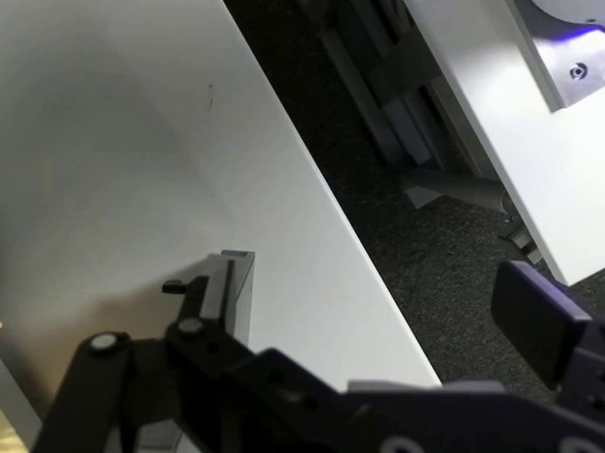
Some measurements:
Q: Find the real distance, not the image one, between the point at column 595, row 303 and the point at column 391, row 252. In centimetres, please.
A: 56.5
Q: How far is the point at column 387, row 149 from where the picture was taken in centimetres?
A: 119.2
Q: whats closer to the camera the point at column 271, row 127 or the point at column 391, row 252
A: point at column 271, row 127
Q: is the point at column 157, row 168 closer than 85 cm to the camera
Yes or no?
A: yes
